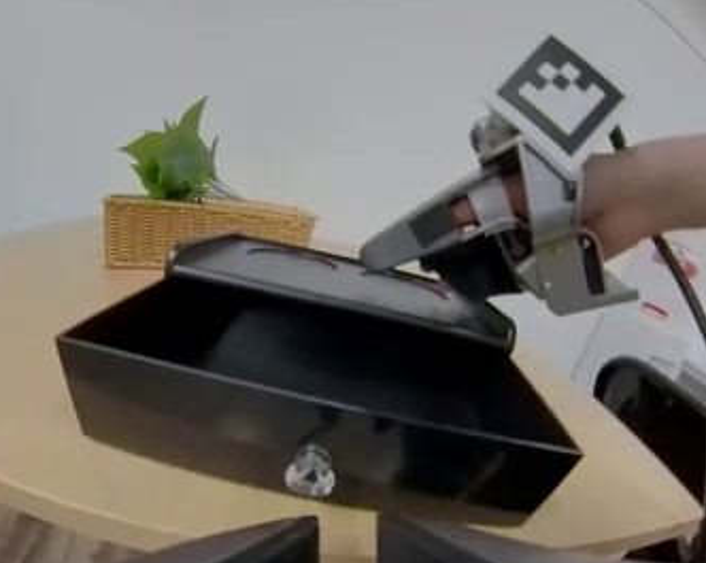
Question: Out of the point at column 556, row 175 and the point at column 543, row 319, which is closer in?
Answer: Measured from the camera, the closer of the point at column 556, row 175 and the point at column 543, row 319 is the point at column 556, row 175.

Question: Let me know the depth of the point at column 481, row 500. No need to be exact.
Answer: Measured from the camera, the point at column 481, row 500 is 12 cm away.

Question: Which one is closer to the lens, the point at column 434, row 117 or the point at column 43, row 383, in this image?
Answer: In this photo, of the point at column 434, row 117 and the point at column 43, row 383, the one closer to the camera is the point at column 43, row 383.

Question: depth from camera for the point at column 115, row 470
No need to be exact.
Answer: The scene depth at the point at column 115, row 470 is 11 cm.

Question: Check whether the distance from the camera to the point at column 269, row 328 exceeds 40 cm.
Answer: no

